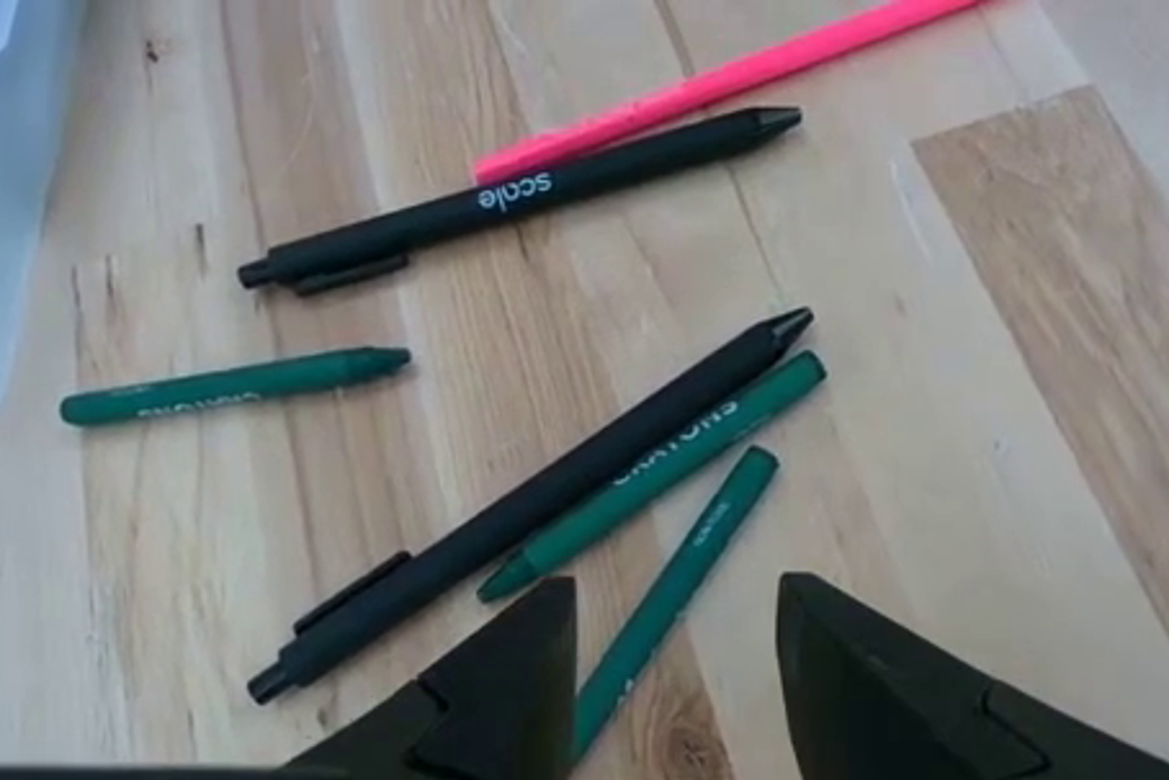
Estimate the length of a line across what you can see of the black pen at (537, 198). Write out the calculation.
Physical size ≈ 14.4 cm
Edge pixels: (245, 285), (798, 122)
Size in the image = √((798 − 245)² + (285 − 122)²) = 577 px
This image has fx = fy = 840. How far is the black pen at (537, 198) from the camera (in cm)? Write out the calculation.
Distance from the camera = focal length × physical size ÷ size in the image = 840 × 14.4 ÷ 577 = 21.0 cm
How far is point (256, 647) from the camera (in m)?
0.183
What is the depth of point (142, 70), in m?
0.249
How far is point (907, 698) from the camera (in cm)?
7.1
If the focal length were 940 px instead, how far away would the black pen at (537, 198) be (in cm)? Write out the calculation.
Distance from the camera = focal length × physical size ÷ size in the image = 940 × 14.4 ÷ 577 = 23.5 cm
